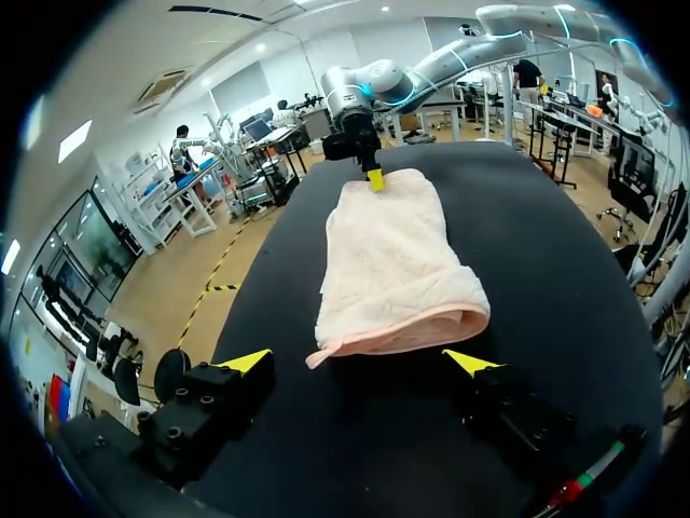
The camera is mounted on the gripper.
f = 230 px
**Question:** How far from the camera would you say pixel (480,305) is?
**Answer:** About 178 millimeters from the camera.

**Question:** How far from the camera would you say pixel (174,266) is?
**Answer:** About 2227 millimeters from the camera.

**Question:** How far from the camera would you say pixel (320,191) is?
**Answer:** About 547 millimeters from the camera.

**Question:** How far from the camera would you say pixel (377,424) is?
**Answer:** About 182 millimeters from the camera.

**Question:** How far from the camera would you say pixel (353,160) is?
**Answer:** About 655 millimeters from the camera.

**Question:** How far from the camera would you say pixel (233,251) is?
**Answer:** About 1958 millimeters from the camera.

